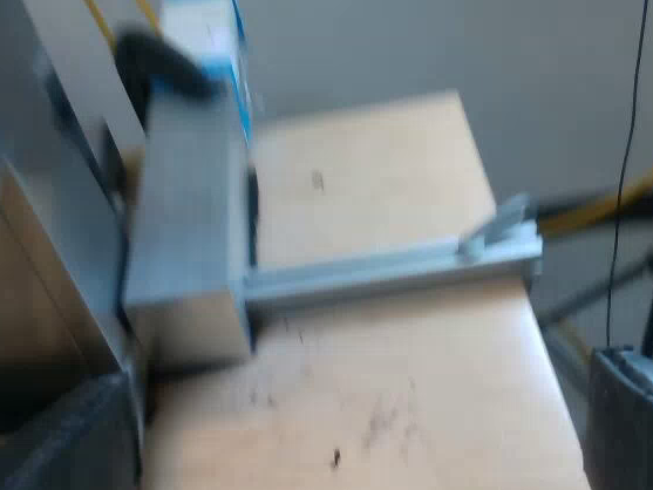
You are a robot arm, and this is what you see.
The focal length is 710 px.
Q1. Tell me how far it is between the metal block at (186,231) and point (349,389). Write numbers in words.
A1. Seventeen centimetres.

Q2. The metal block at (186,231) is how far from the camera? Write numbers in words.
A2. Fifty-six centimetres.

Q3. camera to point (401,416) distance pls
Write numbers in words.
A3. Fifty-one centimetres.

